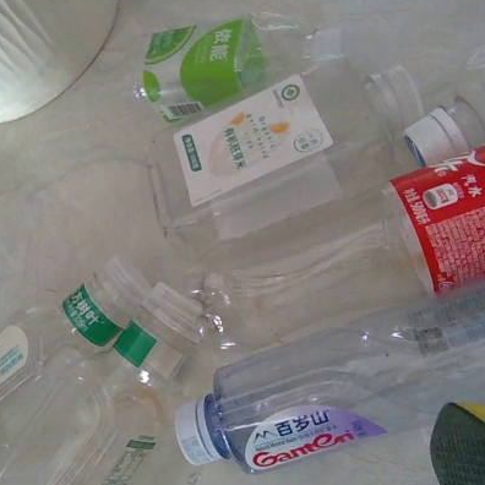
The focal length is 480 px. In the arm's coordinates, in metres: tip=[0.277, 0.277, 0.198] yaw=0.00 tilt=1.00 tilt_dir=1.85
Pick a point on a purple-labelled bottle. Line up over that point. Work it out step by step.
Purple-labelled bottle: pixel (376, 383)
Spot straight below the gripper: (338, 473)
Error right in the picture ≈ 0.029 m
Error up in the picture ≈ 0.033 m
Picture right, in the arm's axes = (cos(yaw), sin(yaw)) = (cos(0.00), sin(0.00)) = (1.000, 0.000)
Picture up, in the arm's axes = (-sin(yaw), cos(yaw)) = (0.000, 1.000)
Move = error right · picture right + error up · picture up = 0.029 · (1.000, 0.000) + 0.033 · (0.000, 1.000) = (0.029, 0.033) m
Goal = tip + move = (0.277, 0.277) + (0.029, 0.033) = (0.306, 0.310) m
Distance to move = √(0.029² + 0.033²) = 0.044 m
Lined up before the move (within 0.02 m)? 0.044 ≥ 0.02, so no
